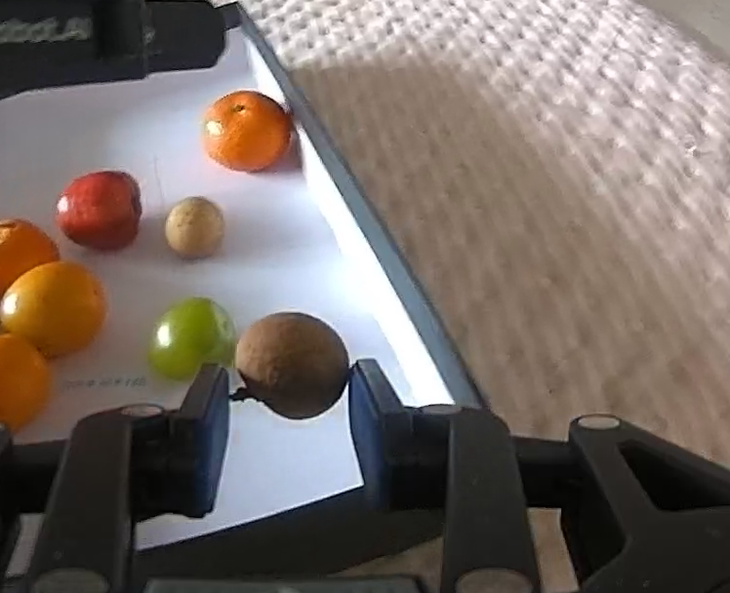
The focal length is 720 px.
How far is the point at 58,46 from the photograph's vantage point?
110 millimetres

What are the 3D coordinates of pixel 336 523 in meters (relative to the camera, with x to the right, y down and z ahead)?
(-0.006, 0.054, 0.166)

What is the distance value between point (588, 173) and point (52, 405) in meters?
0.233

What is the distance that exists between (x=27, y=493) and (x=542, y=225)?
0.758ft

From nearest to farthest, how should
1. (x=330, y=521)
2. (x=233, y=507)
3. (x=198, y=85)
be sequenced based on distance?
(x=330, y=521) < (x=233, y=507) < (x=198, y=85)

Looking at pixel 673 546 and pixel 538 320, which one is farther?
pixel 538 320

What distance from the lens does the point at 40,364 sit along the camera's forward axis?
220 mm

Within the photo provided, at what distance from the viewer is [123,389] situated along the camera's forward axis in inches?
9.27

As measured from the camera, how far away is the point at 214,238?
0.273 meters

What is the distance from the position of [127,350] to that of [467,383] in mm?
132

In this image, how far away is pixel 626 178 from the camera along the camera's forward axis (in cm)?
29.4

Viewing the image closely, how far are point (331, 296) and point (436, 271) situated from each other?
4.0 cm

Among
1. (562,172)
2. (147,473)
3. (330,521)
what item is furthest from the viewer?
(562,172)

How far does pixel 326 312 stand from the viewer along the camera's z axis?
0.256 meters

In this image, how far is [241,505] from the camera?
8.03 inches

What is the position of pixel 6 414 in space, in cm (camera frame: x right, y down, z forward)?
(-11.3, 4.1, 21.0)

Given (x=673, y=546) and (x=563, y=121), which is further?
(x=563, y=121)

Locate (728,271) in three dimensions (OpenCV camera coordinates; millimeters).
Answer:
(136, -6, 247)

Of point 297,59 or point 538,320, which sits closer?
point 538,320

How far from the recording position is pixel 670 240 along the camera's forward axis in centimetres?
26.4

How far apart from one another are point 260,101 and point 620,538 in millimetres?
268

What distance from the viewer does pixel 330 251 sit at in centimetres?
28.0

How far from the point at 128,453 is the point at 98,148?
303mm
